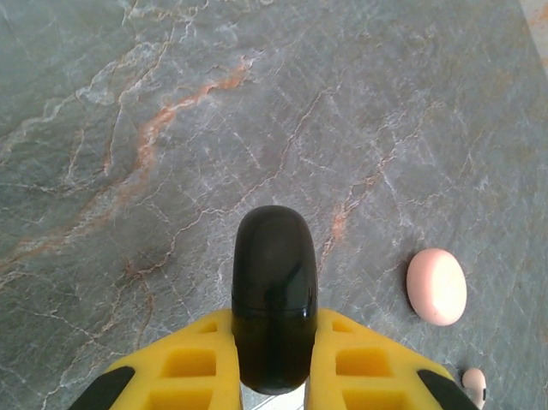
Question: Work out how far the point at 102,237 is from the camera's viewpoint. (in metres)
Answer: About 0.125 m.

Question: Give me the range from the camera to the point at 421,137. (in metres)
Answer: About 0.274 m.

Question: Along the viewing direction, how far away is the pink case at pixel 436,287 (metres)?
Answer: About 0.207 m.

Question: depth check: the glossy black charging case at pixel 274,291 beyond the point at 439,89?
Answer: No.

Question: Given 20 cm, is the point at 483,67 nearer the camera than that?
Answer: No.

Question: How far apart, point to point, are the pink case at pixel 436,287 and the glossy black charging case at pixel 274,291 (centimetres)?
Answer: About 17.3 cm.

